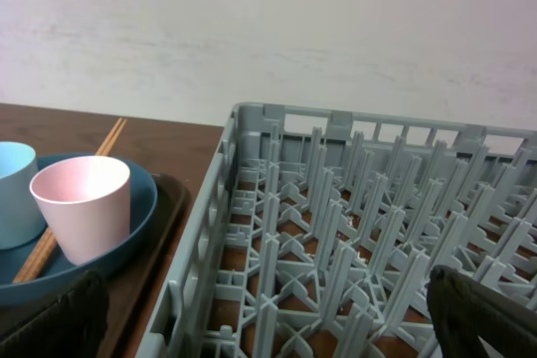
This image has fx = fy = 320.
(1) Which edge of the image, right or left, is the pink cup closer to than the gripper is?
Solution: Left.
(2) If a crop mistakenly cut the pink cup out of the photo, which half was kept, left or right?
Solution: Right.
